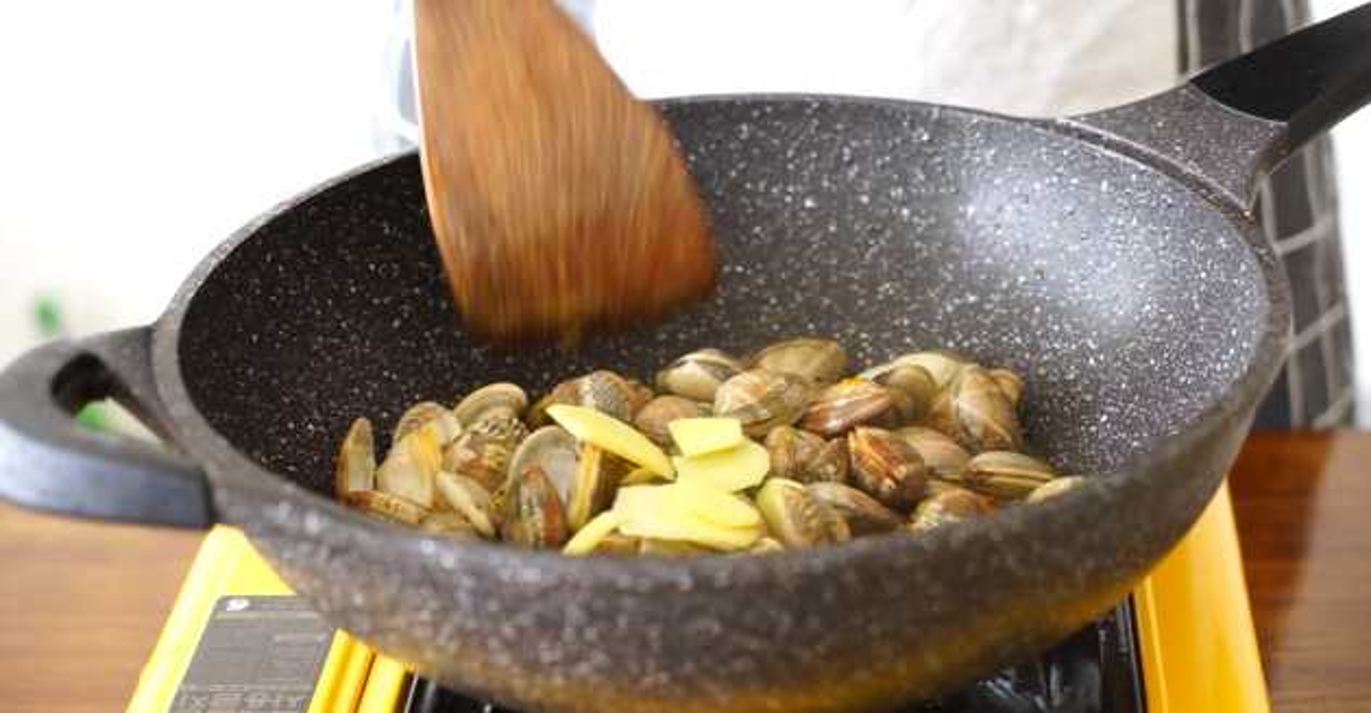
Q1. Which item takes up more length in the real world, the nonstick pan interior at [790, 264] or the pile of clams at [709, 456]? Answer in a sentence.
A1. That would be the nonstick pan interior.

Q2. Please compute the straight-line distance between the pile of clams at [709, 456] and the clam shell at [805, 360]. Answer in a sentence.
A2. I'd say 8.6 centimetres.

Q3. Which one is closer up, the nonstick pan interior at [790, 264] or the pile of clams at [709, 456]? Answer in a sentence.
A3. It looks like the pile of clams is nearer.

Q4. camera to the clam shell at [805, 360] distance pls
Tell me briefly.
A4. 73.3 centimetres from the camera.

